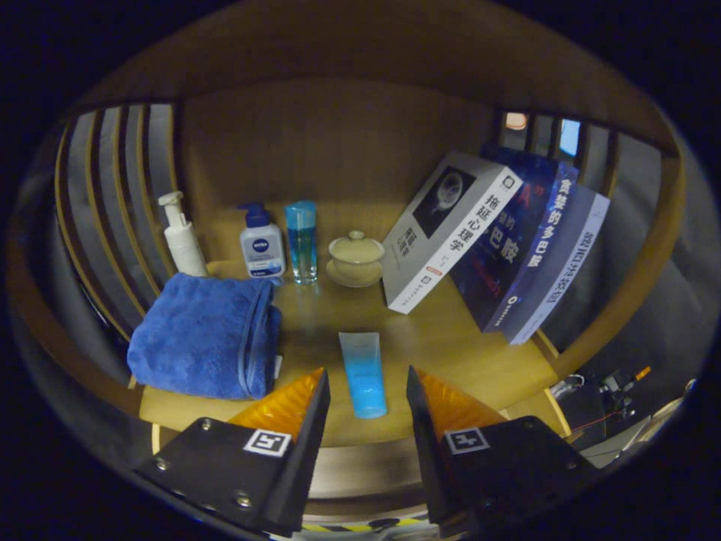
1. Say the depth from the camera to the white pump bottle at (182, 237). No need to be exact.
11 inches
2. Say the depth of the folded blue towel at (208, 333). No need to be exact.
8 inches
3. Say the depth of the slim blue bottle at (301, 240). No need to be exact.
13 inches
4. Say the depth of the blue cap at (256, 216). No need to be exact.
12 inches
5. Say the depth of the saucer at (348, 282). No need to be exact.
15 inches
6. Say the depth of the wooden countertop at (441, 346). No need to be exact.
11 inches
